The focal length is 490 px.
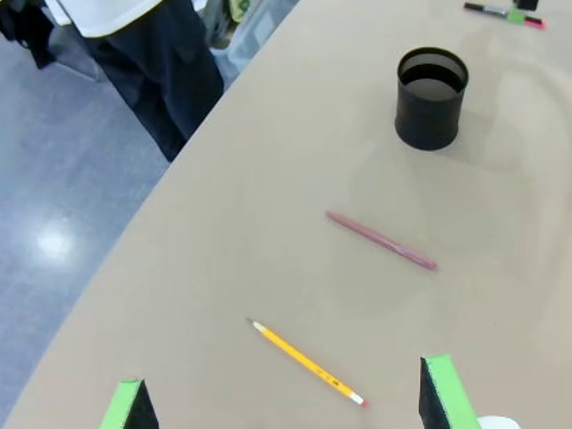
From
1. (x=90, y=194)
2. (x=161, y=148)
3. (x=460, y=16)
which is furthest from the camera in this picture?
(x=90, y=194)

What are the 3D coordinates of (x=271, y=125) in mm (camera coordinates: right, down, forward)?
(-19, -120, 654)

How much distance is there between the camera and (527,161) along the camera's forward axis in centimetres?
56.7

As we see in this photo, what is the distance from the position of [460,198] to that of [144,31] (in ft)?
2.614

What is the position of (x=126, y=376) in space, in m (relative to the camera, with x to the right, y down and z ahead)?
(-0.186, 0.188, 0.532)

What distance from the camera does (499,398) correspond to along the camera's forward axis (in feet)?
1.492

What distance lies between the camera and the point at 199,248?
0.590m

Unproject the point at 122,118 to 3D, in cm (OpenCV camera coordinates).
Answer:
(-69.9, -41.9, 201.3)

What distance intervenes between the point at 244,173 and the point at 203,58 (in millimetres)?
659

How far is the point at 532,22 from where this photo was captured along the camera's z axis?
2.190 feet

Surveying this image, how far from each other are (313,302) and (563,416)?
30.5cm

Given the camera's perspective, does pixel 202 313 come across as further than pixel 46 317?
No

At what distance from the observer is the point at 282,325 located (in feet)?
1.743

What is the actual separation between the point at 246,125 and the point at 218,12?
1.401 metres

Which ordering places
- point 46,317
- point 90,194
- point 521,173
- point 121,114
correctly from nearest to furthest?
1. point 521,173
2. point 46,317
3. point 90,194
4. point 121,114

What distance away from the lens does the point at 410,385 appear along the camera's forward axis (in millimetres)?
479

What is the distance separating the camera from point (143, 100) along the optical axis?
51.54 inches

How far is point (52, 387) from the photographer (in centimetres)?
53.8

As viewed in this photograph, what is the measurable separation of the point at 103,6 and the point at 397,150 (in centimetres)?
69.7

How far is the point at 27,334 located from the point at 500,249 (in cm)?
170.4

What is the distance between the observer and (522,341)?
47.6cm

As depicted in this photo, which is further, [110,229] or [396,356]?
[110,229]

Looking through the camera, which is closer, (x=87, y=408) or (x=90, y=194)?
(x=87, y=408)
